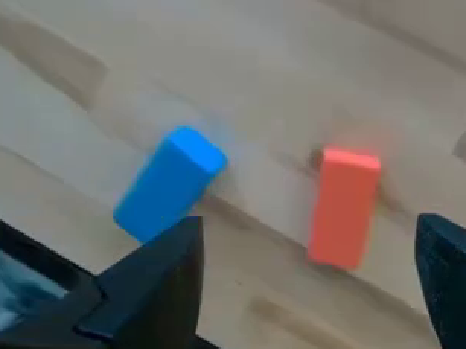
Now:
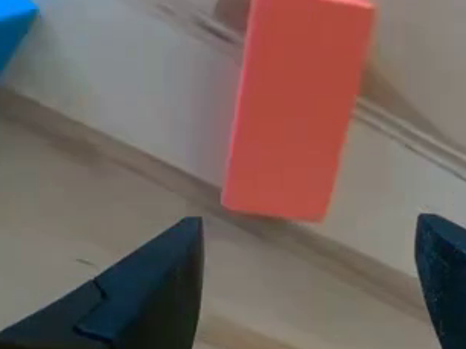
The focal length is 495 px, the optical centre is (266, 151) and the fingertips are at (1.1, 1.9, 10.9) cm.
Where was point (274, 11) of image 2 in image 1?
[331, 167]
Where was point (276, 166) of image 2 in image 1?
[333, 238]
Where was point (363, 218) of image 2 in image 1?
[381, 268]
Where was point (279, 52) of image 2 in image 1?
[334, 185]
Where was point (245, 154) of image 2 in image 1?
[318, 232]
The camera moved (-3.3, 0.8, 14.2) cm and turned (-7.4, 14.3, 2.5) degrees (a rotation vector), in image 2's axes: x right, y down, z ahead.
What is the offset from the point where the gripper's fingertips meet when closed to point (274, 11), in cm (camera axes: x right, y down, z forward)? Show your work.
Same point in image 1: (331, 167)
Lens distortion: small
Without the rotation = (331, 167) rotated by (7.4, -14.3, -2.5) degrees = (206, 102)
Shift in y = 102 - 11 = 91 px
Pixels from centre = 102 - 151 = -49 px
Depth = (focal length * move down - pixels from centre * move ahead) / shift = (495 * 0.8 - (-49) * 14.2) / 91 = (396 - (-695.8)) / 91 = 1091.8 / 91 = 12.0 cm
Right of the camera = (x - centre x) * depth / focal length = (274 - 266) * 12.0 / 495 = 0.2 cm
Down from the camera = (y - centre y) * depth / focal length = (11 - 151) * 12.0 / 495 = -3.4 cm
From the fingertips = (right, down, depth) - fingertips = (0.2, -3.4, 12.0) - (1.1, 1.9, 10.9) = (-0.9, -5.3, 1.1) cm
Between the fingers? no
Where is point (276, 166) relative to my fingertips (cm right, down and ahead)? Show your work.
Same point in image 1: (333, 238)
Lens distortion: small
Without the rotation = (333, 238) rotated by (7.4, -14.3, -2.5) degrees = (211, 172)
Shift in x = 211 - 276 = -65 px
Pixels from centre = 211 - 266 = -55 px
Depth = (focal length * move right - pixels from centre * move ahead) / shift = (495 * (-3.3) - (-55) * 14.2) / (-65) = (-1633.5 - (-781)) / (-65) = -852.5 / (-65) = 13.1 cm
Right of the camera = (x - centre x) * depth / focal length = (276 - 266) * 13.1 / 495 = 0.3 cm
Down from the camera = (y - centre y) * depth / focal length = (166 - 151) * 13.1 / 495 = 0.4 cm
From the fingertips = (right, down, depth) - fingertips = (0.3, 0.4, 13.1) - (1.1, 1.9, 10.9) = (-0.8, -1.5, 2.2) cm
Between the fingers? no
